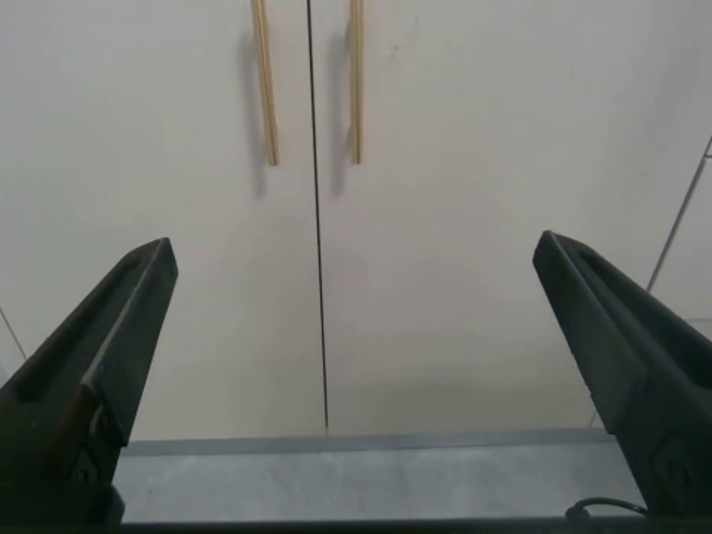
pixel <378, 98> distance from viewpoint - 0.45 m
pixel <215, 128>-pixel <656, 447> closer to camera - pixel <656, 447>
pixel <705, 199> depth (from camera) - 0.54 m
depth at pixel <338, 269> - 0.55 m
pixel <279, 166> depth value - 0.48 m
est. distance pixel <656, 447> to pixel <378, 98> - 0.41 m
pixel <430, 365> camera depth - 0.65 m
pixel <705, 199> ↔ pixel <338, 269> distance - 0.40 m
